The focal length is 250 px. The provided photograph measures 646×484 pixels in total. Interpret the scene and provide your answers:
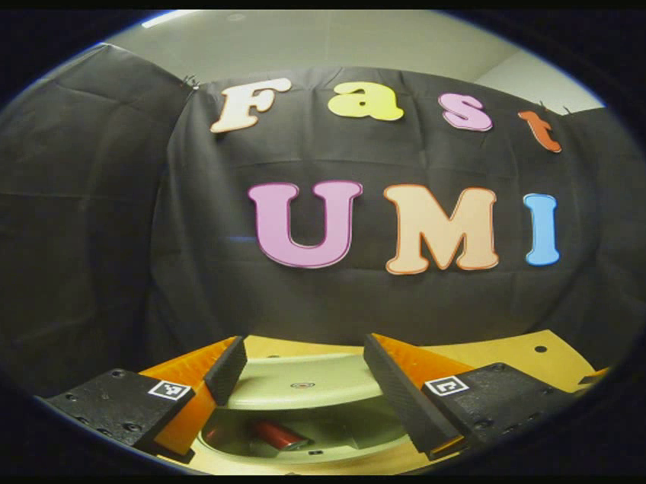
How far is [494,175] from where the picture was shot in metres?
0.56

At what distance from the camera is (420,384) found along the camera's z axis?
7.9cm

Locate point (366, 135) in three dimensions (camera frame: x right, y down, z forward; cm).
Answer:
(12.6, -34.1, 60.9)

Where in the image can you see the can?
[277, 434]

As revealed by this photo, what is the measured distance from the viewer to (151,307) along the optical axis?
25.44 inches

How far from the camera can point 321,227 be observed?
0.65 m

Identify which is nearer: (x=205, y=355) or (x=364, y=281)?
(x=205, y=355)

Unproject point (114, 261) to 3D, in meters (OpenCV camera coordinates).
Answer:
(-0.580, 0.060, 0.483)

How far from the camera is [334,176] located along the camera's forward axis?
24.57 inches

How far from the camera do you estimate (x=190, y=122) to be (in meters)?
0.69

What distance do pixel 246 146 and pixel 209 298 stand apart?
23.55 inches

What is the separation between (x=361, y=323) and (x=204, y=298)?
0.55 metres

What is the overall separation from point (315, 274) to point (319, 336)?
23.9 cm

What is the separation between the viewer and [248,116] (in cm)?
65.9

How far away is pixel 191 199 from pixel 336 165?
1.591ft

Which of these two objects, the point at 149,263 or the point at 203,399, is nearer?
the point at 203,399

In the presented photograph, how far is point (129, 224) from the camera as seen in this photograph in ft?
1.77

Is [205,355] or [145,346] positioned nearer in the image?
[205,355]
